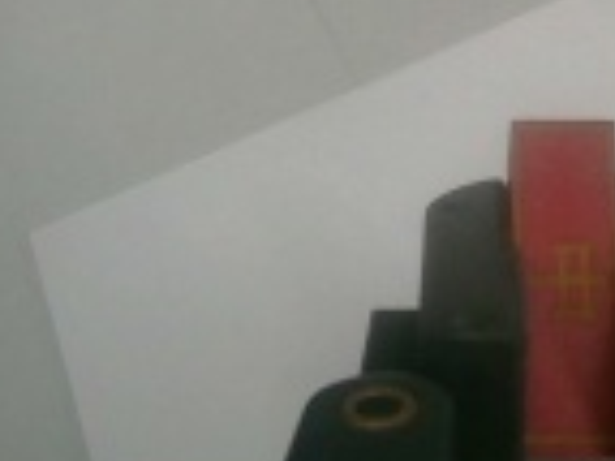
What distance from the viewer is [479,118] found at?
0.651 feet

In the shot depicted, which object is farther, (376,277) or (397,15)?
(397,15)

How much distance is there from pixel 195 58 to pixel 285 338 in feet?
0.25

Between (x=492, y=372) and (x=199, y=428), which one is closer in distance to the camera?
(x=492, y=372)

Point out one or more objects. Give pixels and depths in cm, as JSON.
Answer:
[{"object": "small red block", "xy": [569, 308], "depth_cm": 8.8}]

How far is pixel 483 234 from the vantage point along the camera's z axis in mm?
94

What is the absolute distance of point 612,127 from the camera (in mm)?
98

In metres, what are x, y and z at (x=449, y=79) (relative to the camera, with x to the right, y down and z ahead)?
(0.032, -0.033, 0.205)

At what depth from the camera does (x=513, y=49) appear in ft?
0.67

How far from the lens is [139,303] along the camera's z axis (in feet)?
0.65

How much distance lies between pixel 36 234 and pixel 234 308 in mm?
49

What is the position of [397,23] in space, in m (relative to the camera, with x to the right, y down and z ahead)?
(0.021, -0.048, 0.216)

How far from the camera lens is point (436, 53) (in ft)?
0.69

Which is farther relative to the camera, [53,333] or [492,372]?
[53,333]

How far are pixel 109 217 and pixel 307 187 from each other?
43 mm

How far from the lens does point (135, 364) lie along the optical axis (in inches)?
7.56

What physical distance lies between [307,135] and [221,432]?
6.6 cm

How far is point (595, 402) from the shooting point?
84 mm
